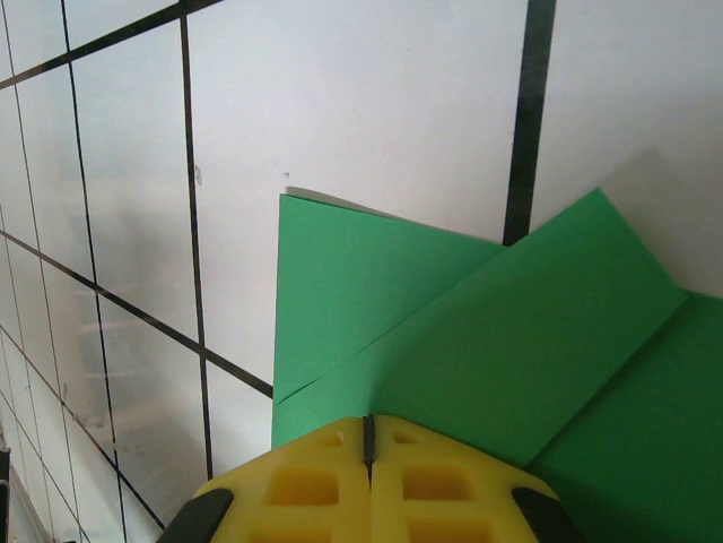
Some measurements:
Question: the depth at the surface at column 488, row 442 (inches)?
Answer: Roughly 2.9 inches

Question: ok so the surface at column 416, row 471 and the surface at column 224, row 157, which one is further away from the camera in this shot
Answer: The surface at column 224, row 157

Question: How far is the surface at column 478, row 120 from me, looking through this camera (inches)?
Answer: Roughly 2.7 inches

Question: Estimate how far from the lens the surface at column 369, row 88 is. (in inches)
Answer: Roughly 3.2 inches

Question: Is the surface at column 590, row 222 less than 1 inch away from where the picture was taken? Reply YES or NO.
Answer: NO

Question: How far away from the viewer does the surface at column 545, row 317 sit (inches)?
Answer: Roughly 2.6 inches

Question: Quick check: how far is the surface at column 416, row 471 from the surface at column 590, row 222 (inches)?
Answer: Roughly 1.8 inches

